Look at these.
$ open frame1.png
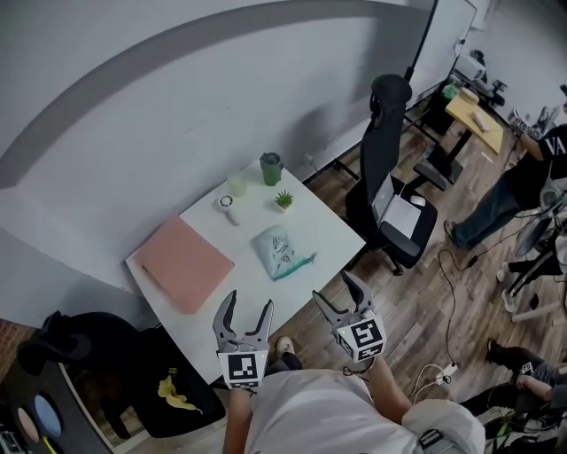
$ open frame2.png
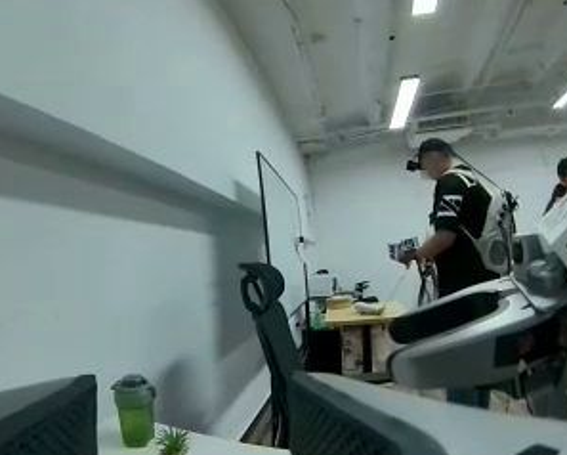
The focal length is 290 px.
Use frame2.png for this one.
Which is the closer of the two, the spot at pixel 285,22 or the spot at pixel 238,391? The spot at pixel 238,391.
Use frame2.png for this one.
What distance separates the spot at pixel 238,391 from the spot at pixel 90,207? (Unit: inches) 56 inches.
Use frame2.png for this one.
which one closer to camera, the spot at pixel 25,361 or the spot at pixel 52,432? The spot at pixel 52,432.
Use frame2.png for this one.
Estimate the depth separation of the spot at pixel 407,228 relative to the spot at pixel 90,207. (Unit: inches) 164 inches.
